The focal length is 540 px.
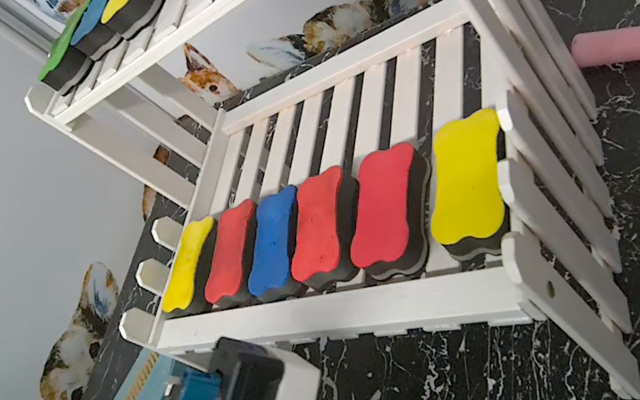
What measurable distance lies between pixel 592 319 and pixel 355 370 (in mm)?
232

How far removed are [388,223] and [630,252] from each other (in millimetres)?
175

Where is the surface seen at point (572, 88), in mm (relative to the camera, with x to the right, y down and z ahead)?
(175, -74, 371)

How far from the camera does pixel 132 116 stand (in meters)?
0.445

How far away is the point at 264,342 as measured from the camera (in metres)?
0.344

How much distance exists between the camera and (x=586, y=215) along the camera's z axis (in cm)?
32.2

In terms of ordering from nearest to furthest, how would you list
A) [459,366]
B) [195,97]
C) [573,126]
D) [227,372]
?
[227,372]
[573,126]
[459,366]
[195,97]

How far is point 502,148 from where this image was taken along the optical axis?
271 millimetres

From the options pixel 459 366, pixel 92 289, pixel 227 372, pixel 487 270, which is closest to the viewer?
pixel 487 270

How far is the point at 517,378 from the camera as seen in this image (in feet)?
1.219

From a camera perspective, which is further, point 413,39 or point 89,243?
point 89,243

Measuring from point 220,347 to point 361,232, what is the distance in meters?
0.096

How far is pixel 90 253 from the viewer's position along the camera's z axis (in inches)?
33.25

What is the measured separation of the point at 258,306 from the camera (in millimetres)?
354

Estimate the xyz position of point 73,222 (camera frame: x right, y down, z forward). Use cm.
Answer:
(-38.3, 2.9, 83.2)

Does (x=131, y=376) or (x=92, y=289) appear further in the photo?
(x=92, y=289)

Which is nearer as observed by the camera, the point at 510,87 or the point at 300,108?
the point at 510,87

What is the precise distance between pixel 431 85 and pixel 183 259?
8.90 inches

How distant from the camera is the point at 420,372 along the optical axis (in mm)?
422

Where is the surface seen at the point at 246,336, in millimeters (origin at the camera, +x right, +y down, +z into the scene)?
(-47, 79, 348)

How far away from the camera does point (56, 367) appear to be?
78.3cm

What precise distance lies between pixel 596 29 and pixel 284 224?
309 millimetres

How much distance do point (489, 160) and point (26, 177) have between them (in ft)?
2.396
